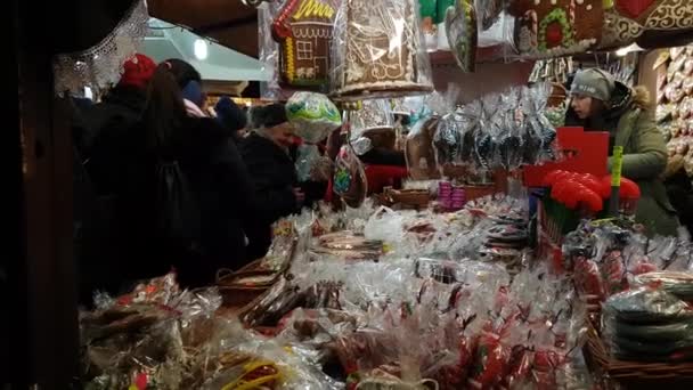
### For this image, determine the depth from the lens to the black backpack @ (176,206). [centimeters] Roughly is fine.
around 391 centimeters

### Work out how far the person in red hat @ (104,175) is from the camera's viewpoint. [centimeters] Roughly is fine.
around 391 centimeters

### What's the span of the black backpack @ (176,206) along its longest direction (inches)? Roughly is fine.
around 16 inches

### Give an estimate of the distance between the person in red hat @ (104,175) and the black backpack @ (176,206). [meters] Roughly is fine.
around 0.34 meters

